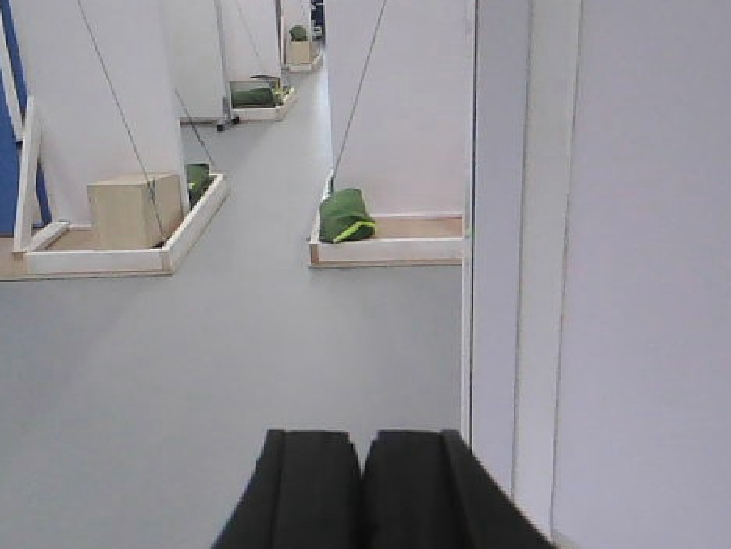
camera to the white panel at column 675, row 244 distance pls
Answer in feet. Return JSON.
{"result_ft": 1.7}
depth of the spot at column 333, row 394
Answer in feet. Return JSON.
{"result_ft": 6.2}
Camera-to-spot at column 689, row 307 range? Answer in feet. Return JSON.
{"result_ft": 1.8}
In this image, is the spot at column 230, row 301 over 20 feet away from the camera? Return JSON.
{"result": false}
